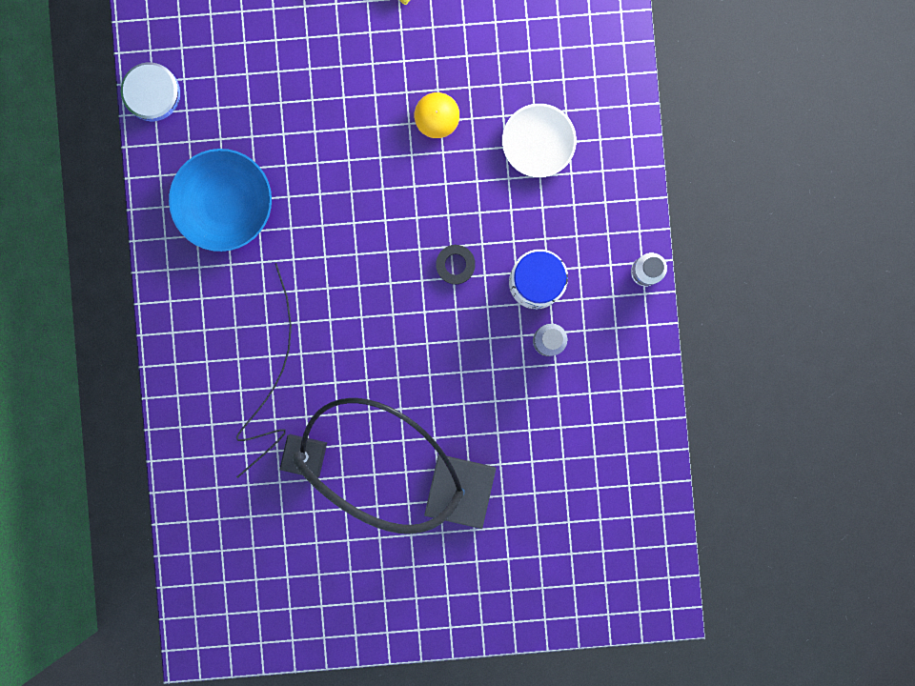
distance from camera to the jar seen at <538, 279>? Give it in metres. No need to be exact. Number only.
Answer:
2.5
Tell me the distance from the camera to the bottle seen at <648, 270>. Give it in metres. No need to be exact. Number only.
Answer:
2.5
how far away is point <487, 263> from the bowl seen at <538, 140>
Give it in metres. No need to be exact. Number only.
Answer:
0.2
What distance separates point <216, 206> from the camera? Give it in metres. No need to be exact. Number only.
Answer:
2.6
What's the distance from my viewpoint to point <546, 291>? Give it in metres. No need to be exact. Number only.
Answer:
2.5
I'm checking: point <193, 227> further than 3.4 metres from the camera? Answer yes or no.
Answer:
no
